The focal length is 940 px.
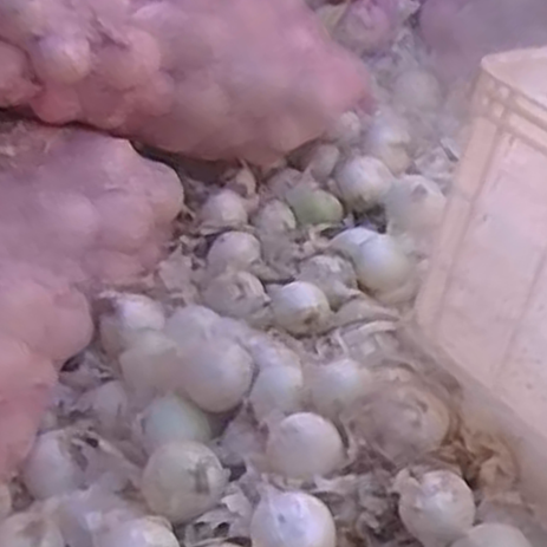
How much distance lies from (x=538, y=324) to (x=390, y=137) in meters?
0.62

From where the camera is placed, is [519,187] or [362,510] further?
[362,510]

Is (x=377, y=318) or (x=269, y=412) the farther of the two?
(x=377, y=318)

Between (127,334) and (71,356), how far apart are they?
0.08 meters

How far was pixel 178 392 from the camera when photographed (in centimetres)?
101.0

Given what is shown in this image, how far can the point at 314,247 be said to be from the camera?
128.3 centimetres

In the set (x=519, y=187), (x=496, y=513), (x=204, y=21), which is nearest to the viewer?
(x=519, y=187)

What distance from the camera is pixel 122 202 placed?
3.958ft

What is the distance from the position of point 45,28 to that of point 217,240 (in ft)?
1.15

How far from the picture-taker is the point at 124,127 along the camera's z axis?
1.25 m

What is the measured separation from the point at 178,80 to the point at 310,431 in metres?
0.54

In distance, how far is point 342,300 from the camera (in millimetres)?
1177

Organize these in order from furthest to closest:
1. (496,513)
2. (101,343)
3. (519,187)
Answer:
1. (101,343)
2. (496,513)
3. (519,187)

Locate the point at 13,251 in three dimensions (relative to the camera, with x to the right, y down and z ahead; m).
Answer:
(-0.308, -0.027, 1.113)

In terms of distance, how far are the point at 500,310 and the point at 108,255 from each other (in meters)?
0.53

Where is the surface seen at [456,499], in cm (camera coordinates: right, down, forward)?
(16.5, 20.4, 85.6)

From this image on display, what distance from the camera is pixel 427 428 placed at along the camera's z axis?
0.92 meters

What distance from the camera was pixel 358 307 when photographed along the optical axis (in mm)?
1161

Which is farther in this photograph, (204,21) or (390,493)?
(204,21)

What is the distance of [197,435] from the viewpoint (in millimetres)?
1019

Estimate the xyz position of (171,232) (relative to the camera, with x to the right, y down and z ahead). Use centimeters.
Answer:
(-13.9, -5.6, 128.2)

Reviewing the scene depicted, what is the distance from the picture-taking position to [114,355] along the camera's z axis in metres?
1.12

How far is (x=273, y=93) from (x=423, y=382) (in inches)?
19.27
